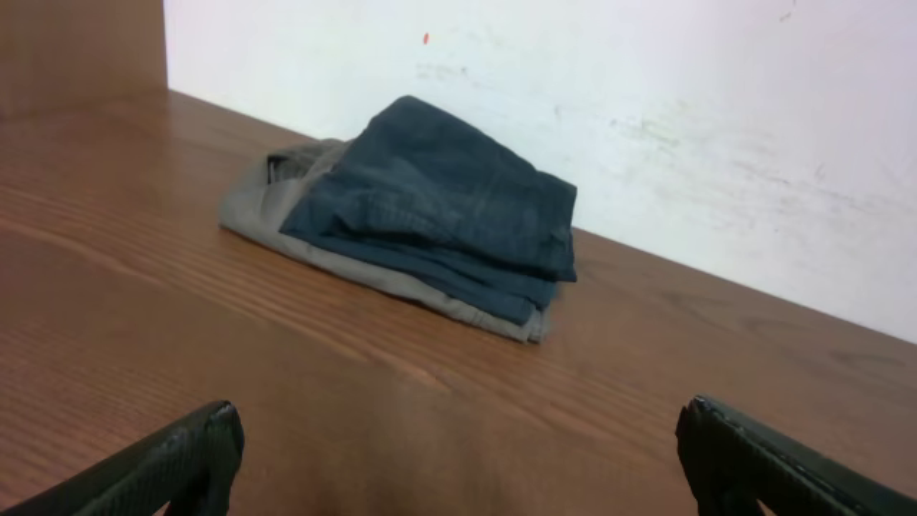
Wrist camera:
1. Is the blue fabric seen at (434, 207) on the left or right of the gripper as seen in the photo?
The answer is left.
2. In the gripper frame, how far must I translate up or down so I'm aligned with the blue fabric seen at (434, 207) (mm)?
You'd move 62 mm down.
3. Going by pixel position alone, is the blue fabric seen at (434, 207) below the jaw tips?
No.
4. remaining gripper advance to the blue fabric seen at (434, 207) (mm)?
302 mm more.
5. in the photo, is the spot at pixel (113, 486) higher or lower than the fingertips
In the photo, the spot at pixel (113, 486) appears lower than the fingertips.
